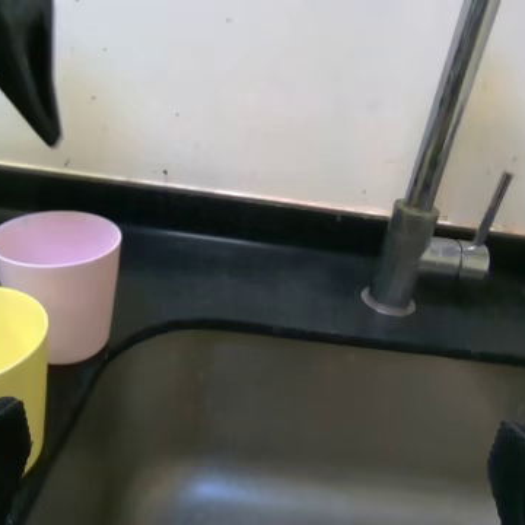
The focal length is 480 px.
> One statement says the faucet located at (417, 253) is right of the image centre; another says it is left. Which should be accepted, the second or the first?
the first
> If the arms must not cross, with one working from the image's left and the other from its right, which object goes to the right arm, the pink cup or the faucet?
the faucet
